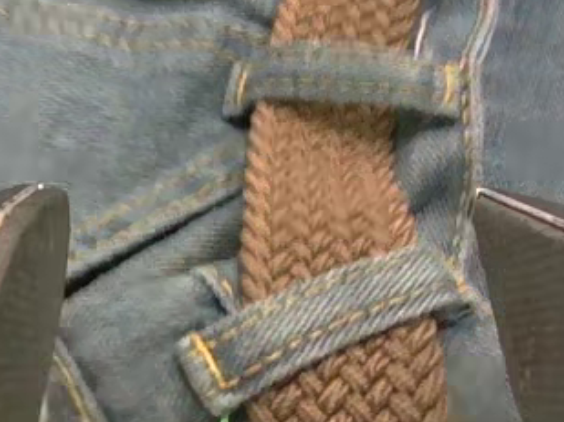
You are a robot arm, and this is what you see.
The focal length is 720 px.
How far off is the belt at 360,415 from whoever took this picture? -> 0.125 meters
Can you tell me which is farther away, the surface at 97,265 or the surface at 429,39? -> the surface at 429,39
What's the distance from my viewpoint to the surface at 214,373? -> 0.128 meters
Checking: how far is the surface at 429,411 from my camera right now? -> 0.125 meters
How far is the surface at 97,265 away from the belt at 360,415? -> 0.059 meters
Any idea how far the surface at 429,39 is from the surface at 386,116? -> 0.029 meters
